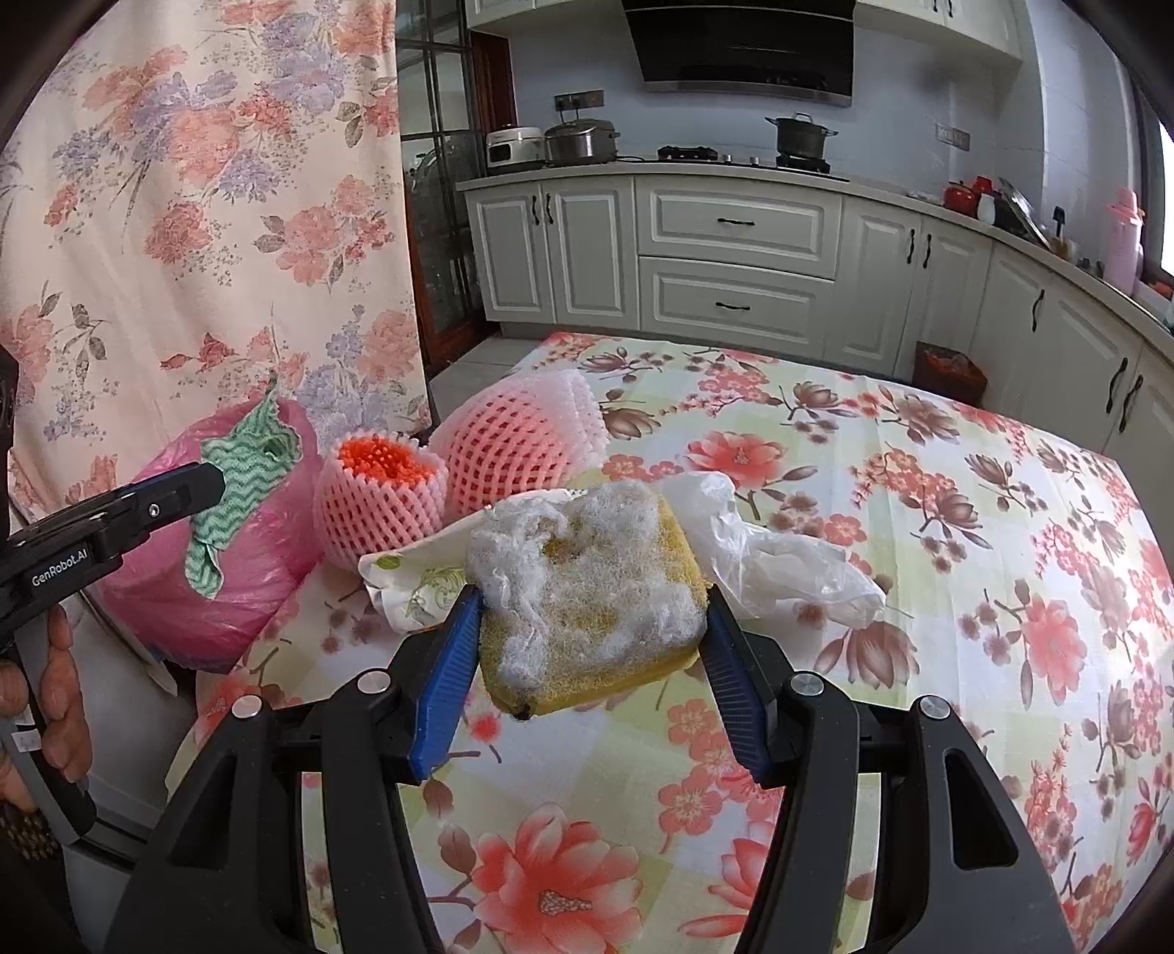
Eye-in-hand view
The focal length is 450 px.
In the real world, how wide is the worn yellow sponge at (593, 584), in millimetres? 56 millimetres
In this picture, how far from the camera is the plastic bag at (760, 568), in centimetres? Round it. 20 centimetres
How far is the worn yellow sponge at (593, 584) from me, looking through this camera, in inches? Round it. 4 inches
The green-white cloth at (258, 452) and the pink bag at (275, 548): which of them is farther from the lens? the pink bag
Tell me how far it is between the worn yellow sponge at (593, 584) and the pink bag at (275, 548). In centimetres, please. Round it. 25 centimetres
